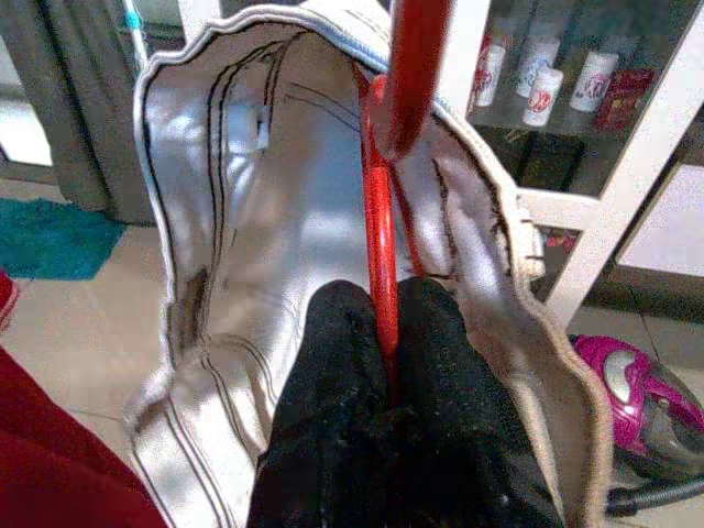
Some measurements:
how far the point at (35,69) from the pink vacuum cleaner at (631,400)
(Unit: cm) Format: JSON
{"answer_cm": 130.3}
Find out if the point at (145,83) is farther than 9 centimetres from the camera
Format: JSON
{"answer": true}
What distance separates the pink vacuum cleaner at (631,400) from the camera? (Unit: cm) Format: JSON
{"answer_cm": 76.9}
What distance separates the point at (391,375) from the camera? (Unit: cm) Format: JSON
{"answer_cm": 7.3}
